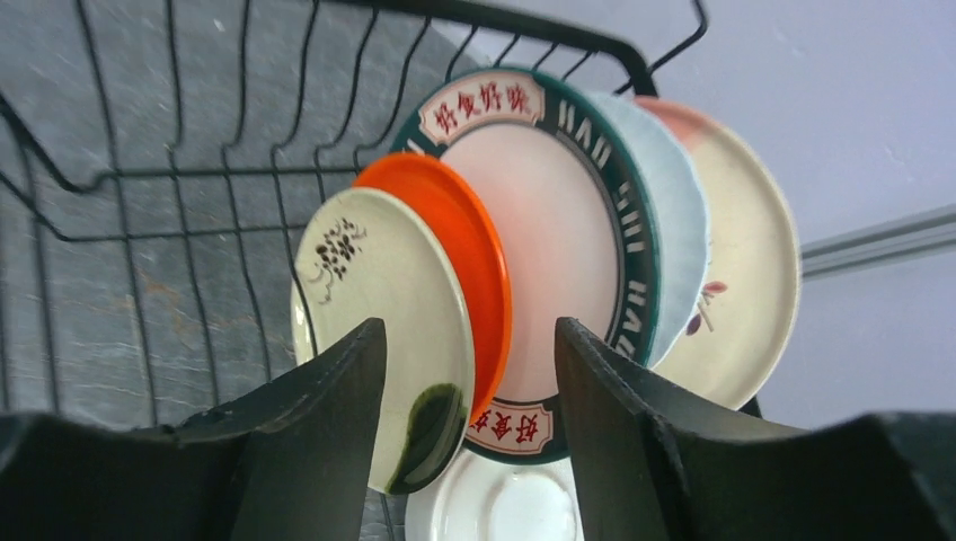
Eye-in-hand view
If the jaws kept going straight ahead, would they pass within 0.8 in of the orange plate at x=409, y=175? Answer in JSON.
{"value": false}
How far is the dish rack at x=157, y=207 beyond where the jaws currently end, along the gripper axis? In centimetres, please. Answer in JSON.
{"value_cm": 12.3}
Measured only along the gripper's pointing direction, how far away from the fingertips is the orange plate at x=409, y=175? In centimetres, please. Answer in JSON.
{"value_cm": 11.3}
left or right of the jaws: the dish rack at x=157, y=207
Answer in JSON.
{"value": "left"}
